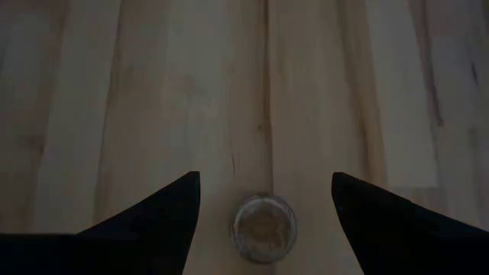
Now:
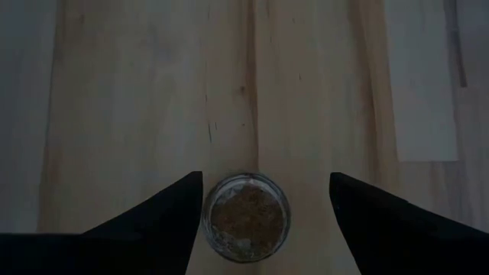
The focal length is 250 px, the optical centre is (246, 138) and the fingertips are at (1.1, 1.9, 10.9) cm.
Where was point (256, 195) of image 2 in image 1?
[270, 210]
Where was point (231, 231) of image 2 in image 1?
[253, 239]
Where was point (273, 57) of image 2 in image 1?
[285, 100]
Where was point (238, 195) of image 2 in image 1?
[256, 210]
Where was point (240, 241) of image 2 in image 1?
[259, 246]
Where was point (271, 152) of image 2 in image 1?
[283, 176]
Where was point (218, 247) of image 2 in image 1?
[245, 249]
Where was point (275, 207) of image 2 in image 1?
[286, 219]
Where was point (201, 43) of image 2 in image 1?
[226, 88]
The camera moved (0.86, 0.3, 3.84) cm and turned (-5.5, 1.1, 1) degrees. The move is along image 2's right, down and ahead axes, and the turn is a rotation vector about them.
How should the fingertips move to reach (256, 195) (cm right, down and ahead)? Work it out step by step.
Same point in image 1: (270, 210)
Lens distortion: small
Without the rotation = (270, 210) rotated by (5.5, -1.1, -1) degrees = (266, 184)
Shift in y = 184 - 195 = -11 px
Pixels from centre = 184 - 138 = 46 px
Depth = (focal length * move down - pixels from centre * move ahead) / shift = (250 * 0.3 - 46 * 3.84) / (-11) = (75 - 176.64) / (-11) = -101.64 / (-11) = 9.2 cm
Right of the camera = (x - centre x) * depth / focal length = (256 - 246) * 9.2 / 250 = 0.4 cm
Down from the camera = (y - centre y) * depth / focal length = (195 - 138) * 9.2 / 250 = 2.1 cm
Offset = (right, down, depth) - fingertips = (0.4, 2.1, 9.2) - (1.1, 1.9, 10.9) = (-0.7, 0.2, -1.7) cm
Between the fingers? yes
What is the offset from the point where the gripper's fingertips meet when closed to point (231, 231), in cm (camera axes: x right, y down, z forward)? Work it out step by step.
Same point in image 1: (253, 239)
Lens distortion: small
Without the rotation = (253, 239) rotated by (5.5, -1.1, -1) degrees = (250, 212)
Shift in x = 250 - 231 = 19 px
Pixels from centre = 250 - 246 = 4 px
Depth = (focal length * move right - pixels from centre * move ahead) / shift = (250 * 0.86 - 4 * 3.84) / 19 = (215 - 15.36) / 19 = 199.64 / 19 = 10.5 cm
Right of the camera = (x - centre x) * depth / focal length = (231 - 246) * 10.5 / 250 = -0.6 cm
Down from the camera = (y - centre y) * depth / focal length = (231 - 138) * 10.5 / 250 = 3.9 cm
Offset = (right, down, depth) - fingertips = (-0.6, 3.9, 10.5) - (1.1, 1.9, 10.9) = (-1.7, 2.0, -0.4) cm
Between the fingers? maybe
